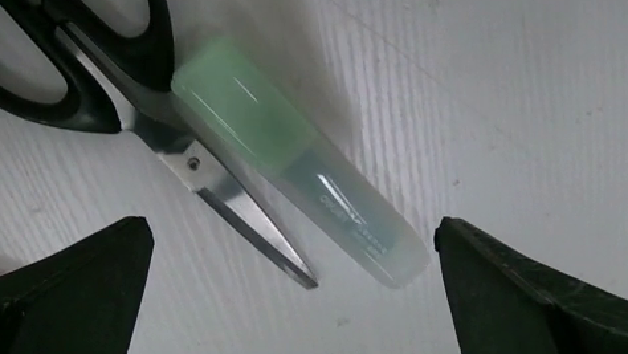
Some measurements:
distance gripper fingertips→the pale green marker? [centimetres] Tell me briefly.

The straight-line distance between the gripper tips and the pale green marker is 2.7cm.

